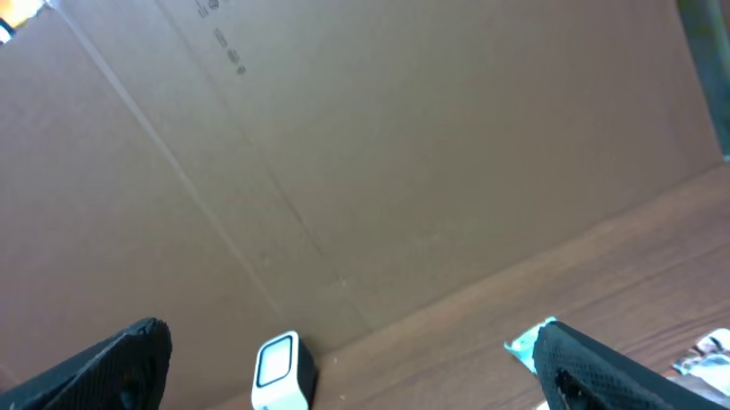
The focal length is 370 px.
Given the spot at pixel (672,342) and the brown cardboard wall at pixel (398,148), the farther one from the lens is the brown cardboard wall at pixel (398,148).
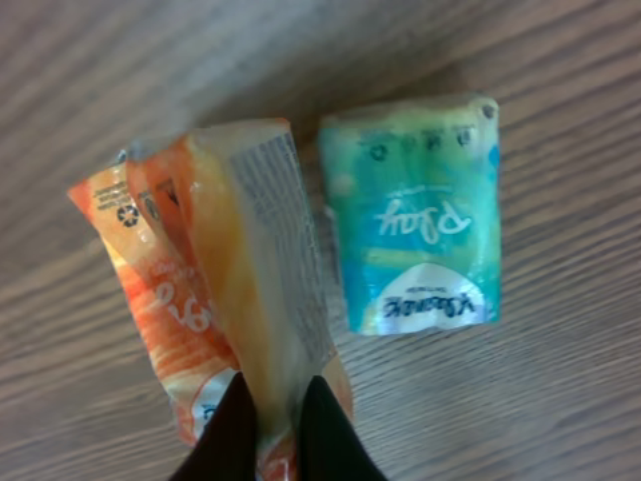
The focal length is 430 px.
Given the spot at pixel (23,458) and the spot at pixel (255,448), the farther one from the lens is the spot at pixel (23,458).
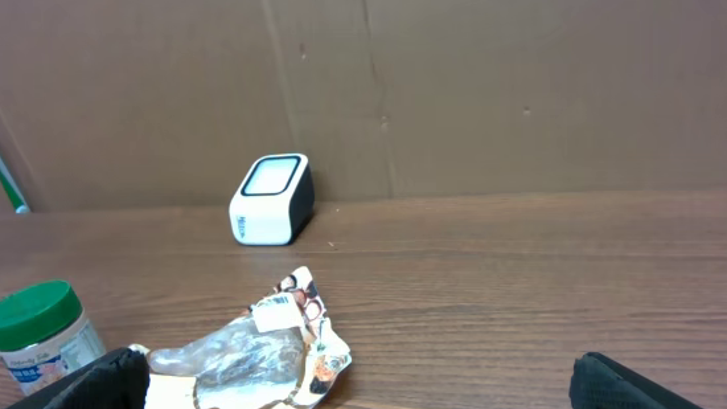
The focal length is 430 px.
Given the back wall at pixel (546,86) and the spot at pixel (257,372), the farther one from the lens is the back wall at pixel (546,86).
